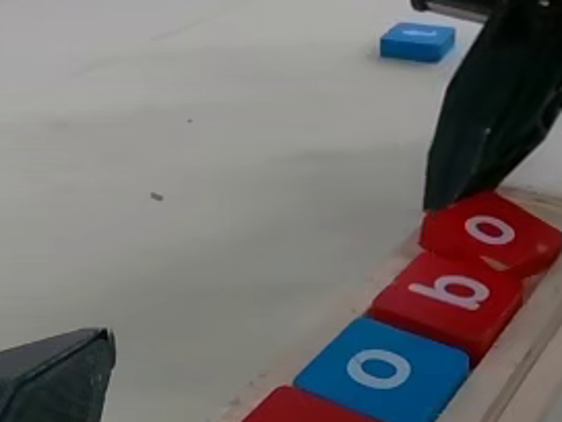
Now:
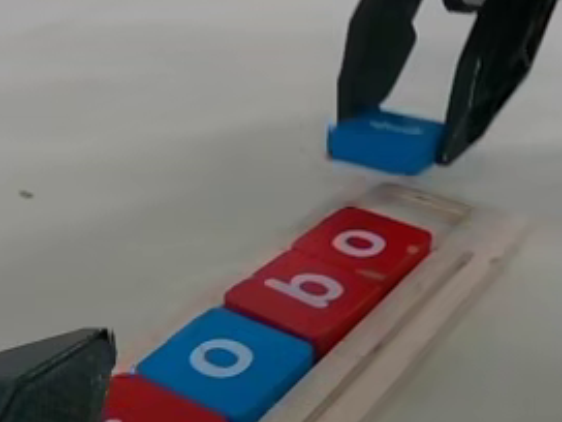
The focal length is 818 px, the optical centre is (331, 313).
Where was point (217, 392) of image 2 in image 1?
[382, 403]
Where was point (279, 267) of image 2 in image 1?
[420, 271]
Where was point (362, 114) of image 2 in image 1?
moved
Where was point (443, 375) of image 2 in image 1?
out of view
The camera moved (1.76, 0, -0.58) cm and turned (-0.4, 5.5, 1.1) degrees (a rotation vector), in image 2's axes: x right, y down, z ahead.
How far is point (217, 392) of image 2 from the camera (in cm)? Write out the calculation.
Match in image 1: (382, 403)
Lens distortion: small
Corrected for the turn = (382, 403) rotated by (0.4, -5.5, -1.1) degrees = (305, 397)
Shift in x = 305 - 217 = 88 px
Pixels from centre = 305 - 331 = -26 px
Depth = (focal length * move right - pixels from centre * move ahead) / shift = (818 * 1.76 - (-26) * (-0.58)) / 88 = (1439.68 - 15.08) / 88 = 1424.6 / 88 = 16.2 cm
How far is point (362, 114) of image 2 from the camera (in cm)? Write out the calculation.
Match in image 1: it moved, so can't triangulate
Estimated depth ~ 27.5 cm
